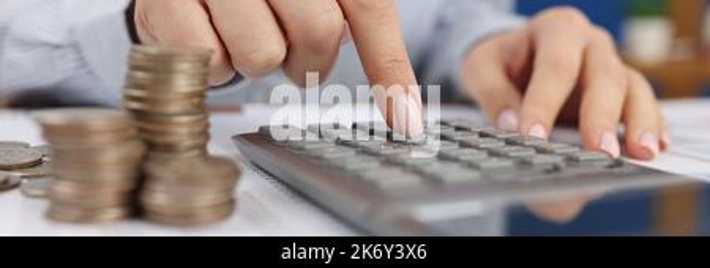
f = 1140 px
Query: In the real world, how wide is the stack of coins located at (92,164)? No need to be exact. Tell me briefly.
Result: Around 26 mm across.
Query: Depth of the calculator button located at (390,178) from the viewer? No need to be exact. Tell me briefly.
Result: Approximately 326 mm.
Query: How far is the stack of coins located at (92,164) from me, looking through this camera? No need to be exact. Tell me briefly.
Result: Roughly 316 mm from the viewpoint.
Query: How far would I have to move to get from the calculator button located at (390,178) to the grey calculator located at (429,171) in a straight line? No need to be exact. Tell me briefly.
Result: About 20 mm.
Query: Estimate the physical length of the calculator button located at (390,178) from the picture. No need to be exact. Tell me briefly.
Result: Estimated 18 mm.
Query: Give me the depth of the grey calculator located at (429,171). No need to be exact. Tell me briefly.
Result: Approximately 341 mm.
